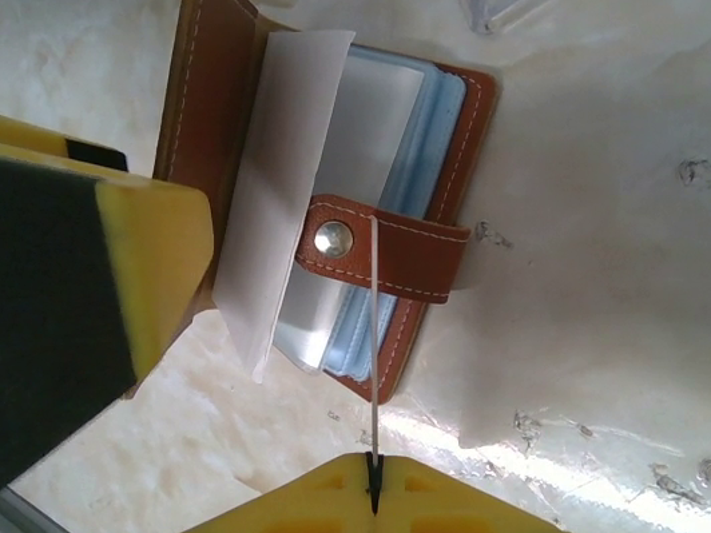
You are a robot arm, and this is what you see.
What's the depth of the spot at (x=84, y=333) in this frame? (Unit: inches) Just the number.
3.2
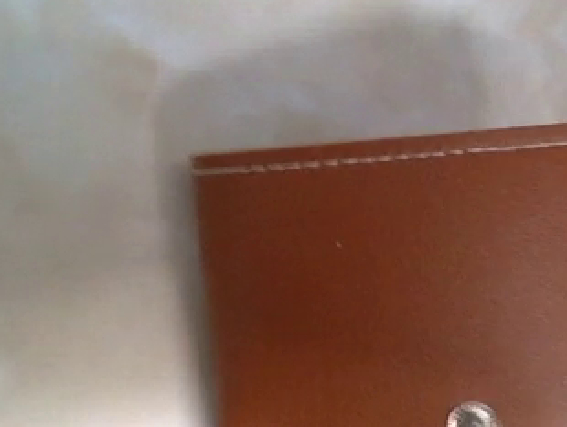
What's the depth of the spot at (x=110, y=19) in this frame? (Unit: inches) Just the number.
5.1
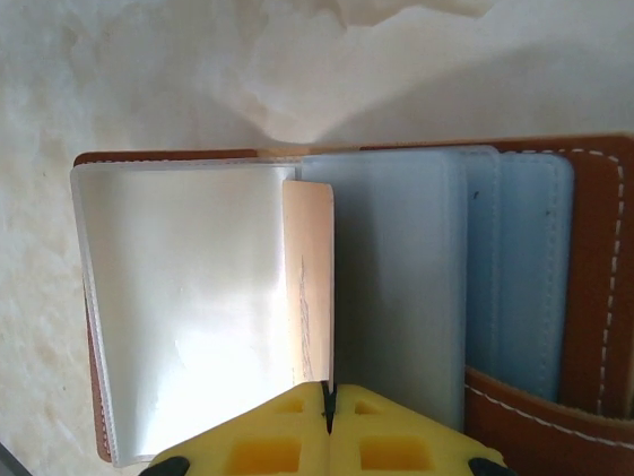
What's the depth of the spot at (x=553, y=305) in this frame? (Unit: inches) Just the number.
2.9
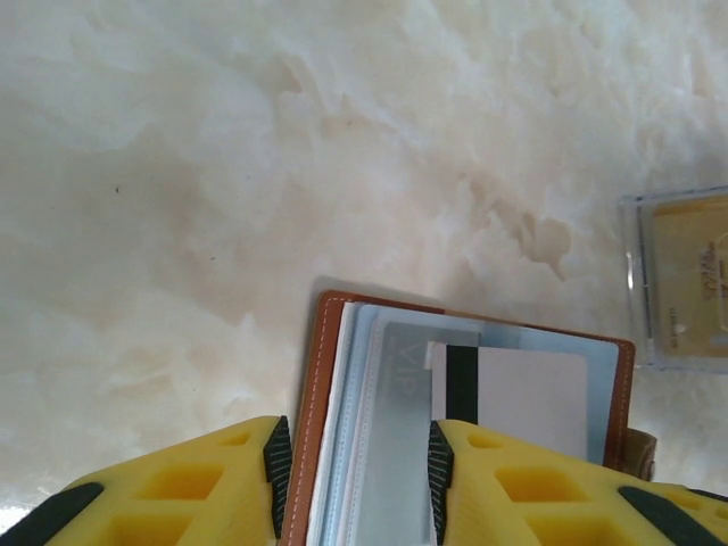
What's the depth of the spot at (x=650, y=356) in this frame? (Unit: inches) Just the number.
10.9
